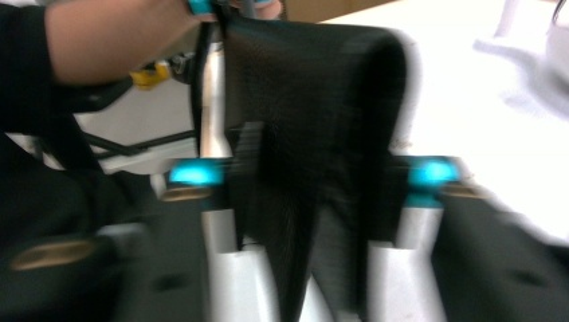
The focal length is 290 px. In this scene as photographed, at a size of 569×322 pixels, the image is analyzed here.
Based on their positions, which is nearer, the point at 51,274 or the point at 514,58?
the point at 51,274

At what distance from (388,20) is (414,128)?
12.52 inches

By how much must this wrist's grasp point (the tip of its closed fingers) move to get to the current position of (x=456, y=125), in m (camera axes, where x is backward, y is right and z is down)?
(-0.151, 0.148, -0.038)

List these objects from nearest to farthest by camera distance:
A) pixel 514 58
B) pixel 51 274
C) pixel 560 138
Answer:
pixel 51 274
pixel 560 138
pixel 514 58

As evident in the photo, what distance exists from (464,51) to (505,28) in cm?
4.4

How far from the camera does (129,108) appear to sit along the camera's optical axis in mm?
2312

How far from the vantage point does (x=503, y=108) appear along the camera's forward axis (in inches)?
10.59

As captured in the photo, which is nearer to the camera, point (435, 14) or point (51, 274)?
point (51, 274)

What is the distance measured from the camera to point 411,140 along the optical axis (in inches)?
10.25

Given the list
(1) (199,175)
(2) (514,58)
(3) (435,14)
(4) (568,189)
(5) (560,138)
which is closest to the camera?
(1) (199,175)

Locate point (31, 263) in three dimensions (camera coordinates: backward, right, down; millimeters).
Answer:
(-53, -46, 19)

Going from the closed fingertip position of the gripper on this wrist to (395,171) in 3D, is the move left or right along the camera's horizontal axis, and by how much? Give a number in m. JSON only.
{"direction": "right", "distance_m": 0.023}

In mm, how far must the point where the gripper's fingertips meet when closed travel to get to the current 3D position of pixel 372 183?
30

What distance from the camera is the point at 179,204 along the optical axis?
2.79 inches

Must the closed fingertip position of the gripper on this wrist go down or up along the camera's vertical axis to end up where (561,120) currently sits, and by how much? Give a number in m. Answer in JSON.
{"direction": "up", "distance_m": 0.041}

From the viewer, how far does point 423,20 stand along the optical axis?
0.470 meters

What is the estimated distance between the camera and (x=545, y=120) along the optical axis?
0.247m

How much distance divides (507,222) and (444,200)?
1.3 centimetres

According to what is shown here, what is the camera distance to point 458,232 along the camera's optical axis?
65 mm

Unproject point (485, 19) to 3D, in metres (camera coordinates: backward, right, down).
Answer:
(-0.429, 0.298, -0.210)

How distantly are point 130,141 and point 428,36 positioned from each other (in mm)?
1916

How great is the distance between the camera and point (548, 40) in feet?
0.812

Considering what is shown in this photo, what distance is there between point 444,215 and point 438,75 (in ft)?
1.043

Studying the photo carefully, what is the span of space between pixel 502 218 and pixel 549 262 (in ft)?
0.042

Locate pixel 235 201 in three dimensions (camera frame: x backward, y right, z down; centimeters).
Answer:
(-8.4, -1.4, 1.2)

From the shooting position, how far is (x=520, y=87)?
0.288 meters

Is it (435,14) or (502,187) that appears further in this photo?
(435,14)
